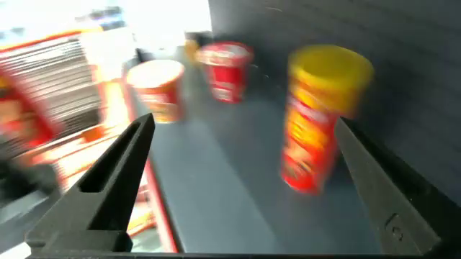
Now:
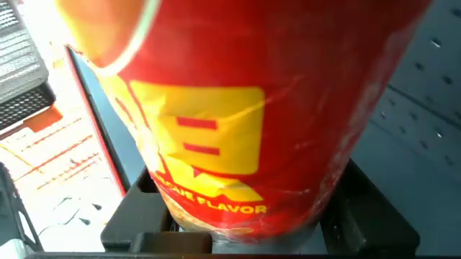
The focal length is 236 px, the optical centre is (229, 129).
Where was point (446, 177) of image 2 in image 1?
hidden
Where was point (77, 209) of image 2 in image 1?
hidden
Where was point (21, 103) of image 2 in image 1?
[81, 116]
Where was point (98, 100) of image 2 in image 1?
hidden
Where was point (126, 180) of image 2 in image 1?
[160, 183]
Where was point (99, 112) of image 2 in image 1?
hidden
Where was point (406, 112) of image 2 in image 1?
hidden
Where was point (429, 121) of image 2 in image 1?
hidden
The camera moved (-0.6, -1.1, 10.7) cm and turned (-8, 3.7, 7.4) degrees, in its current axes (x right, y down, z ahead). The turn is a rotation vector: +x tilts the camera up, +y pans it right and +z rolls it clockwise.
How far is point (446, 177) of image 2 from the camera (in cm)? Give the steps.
Match in image 1: hidden, so can't triangulate
Estimated depth ≈ 23.6 cm
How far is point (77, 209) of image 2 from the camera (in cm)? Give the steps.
Match in image 1: hidden, so can't triangulate
Estimated depth ≈ 125.8 cm
